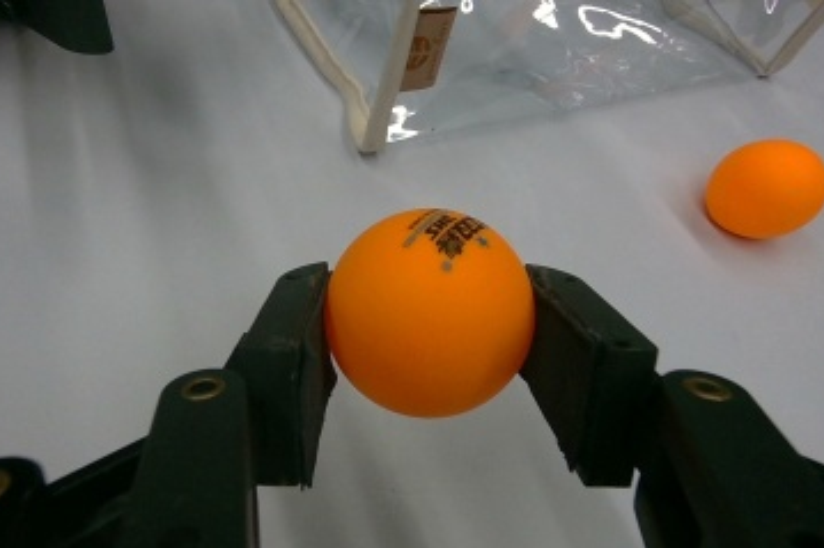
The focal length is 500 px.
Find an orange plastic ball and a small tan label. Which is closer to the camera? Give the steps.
Orange plastic ball: at (770, 186), depth ≈ 19.2 cm
Small tan label: at (434, 24), depth ≈ 17.0 cm
Compare the depths: 17.0 < 19.2
Closer: small tan label
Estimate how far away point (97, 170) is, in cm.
19.0
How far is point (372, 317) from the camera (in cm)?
7.1
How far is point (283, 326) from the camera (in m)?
0.070
